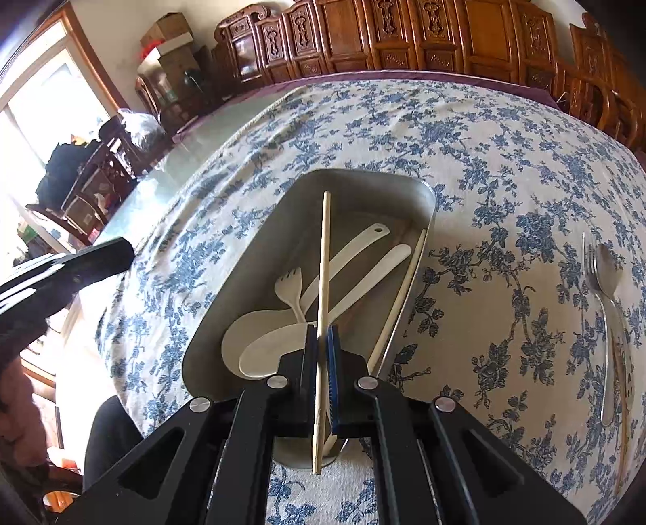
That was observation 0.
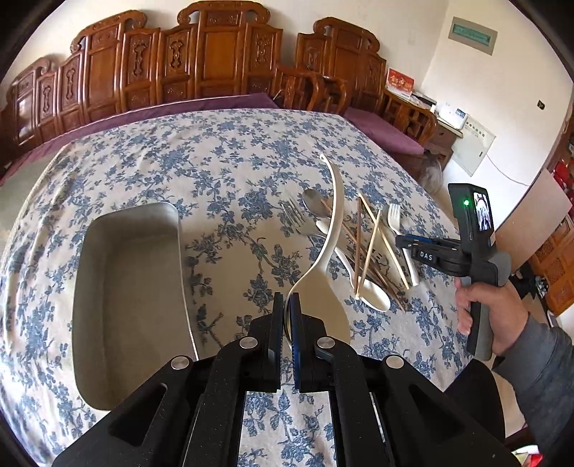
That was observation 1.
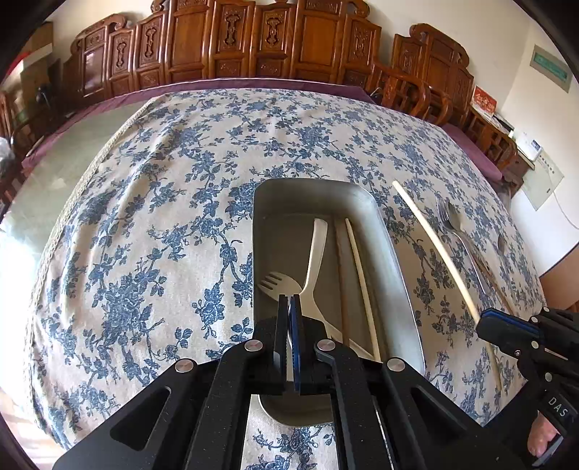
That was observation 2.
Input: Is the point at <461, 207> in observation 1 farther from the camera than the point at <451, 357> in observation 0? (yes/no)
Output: Yes.
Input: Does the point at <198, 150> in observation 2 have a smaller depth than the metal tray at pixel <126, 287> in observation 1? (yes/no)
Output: No.
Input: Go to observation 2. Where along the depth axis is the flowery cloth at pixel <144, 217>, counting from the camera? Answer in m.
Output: 0.232 m.
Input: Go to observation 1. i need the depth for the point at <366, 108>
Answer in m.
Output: 1.310 m.
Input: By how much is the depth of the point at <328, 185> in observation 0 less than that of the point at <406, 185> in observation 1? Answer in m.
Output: 0.239 m.
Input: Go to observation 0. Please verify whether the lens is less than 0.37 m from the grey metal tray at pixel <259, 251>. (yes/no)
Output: Yes.
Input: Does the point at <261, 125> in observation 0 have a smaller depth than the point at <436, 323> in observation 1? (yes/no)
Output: No.
